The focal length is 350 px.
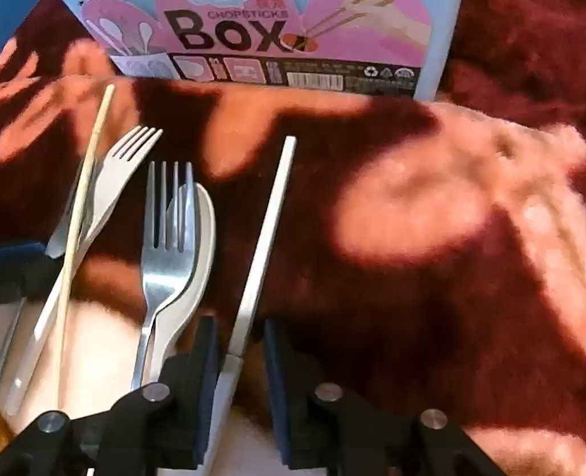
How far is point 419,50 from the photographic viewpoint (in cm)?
12.1

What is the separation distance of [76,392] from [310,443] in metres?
0.117

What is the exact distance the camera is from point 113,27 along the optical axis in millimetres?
133

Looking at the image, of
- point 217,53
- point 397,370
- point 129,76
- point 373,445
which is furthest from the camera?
point 129,76

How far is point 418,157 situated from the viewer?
135mm

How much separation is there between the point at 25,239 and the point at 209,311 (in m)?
0.119

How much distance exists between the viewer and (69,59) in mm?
213

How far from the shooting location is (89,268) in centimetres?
13.9

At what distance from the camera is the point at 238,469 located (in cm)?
10.8

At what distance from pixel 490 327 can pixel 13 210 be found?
0.248 meters

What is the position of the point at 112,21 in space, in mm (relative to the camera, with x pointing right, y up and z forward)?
(-83, 107, 128)

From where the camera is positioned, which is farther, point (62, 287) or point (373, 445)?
point (62, 287)

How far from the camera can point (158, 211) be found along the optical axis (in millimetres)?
133

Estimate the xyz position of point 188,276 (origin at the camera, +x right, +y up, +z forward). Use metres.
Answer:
(-0.039, -0.015, 0.126)

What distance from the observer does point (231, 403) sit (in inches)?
4.57

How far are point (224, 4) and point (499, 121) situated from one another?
0.422 ft

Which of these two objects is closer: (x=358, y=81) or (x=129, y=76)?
(x=358, y=81)

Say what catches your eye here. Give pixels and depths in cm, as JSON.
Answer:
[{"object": "white knife", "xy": [263, 242], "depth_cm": 13.1}, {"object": "red blanket", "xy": [493, 242], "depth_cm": 12.1}]
